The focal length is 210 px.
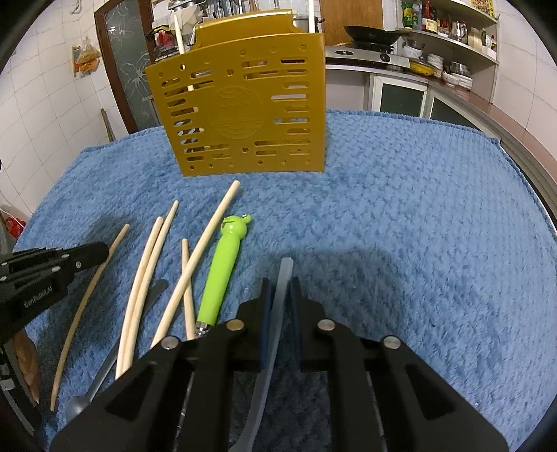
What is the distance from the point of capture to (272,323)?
111 millimetres

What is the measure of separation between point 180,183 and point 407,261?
0.723 feet

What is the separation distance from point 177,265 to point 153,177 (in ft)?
0.47

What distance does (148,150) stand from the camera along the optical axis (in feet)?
0.94

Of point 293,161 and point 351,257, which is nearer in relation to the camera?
point 351,257

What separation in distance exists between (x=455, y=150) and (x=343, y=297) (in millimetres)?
294

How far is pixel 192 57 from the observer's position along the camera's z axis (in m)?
0.12

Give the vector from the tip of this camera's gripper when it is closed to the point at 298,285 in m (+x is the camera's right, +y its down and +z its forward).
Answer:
(0.009, -0.006, -0.017)

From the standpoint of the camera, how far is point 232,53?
11.8 cm

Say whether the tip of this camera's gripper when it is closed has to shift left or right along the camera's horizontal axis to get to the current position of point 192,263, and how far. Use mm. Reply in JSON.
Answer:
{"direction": "left", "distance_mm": 59}

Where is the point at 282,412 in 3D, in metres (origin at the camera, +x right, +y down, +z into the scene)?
(0.002, 0.093, 0.079)

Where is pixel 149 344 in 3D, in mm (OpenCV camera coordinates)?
(-83, 74, 105)

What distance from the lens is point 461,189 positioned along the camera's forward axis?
171mm

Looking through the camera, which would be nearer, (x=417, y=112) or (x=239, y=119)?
(x=239, y=119)

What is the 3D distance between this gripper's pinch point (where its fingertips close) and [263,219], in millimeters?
58

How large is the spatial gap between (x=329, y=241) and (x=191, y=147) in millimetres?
155

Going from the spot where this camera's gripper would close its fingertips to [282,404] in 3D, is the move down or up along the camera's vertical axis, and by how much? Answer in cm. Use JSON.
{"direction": "down", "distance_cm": 5.4}

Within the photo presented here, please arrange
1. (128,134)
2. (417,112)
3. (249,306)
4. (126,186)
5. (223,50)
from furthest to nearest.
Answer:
1. (128,134)
2. (417,112)
3. (126,186)
4. (223,50)
5. (249,306)

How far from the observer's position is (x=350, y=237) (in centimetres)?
14.6

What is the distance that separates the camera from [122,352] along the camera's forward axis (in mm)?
92

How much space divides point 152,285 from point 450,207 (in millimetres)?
264

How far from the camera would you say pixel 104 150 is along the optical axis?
1.115 ft

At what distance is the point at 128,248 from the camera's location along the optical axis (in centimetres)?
15.7

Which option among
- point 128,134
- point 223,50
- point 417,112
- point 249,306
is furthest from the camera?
point 128,134

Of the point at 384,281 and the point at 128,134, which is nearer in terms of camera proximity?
the point at 384,281

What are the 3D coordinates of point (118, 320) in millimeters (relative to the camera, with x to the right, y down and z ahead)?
(-118, 67, 113)

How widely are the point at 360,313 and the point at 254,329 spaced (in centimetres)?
6.7
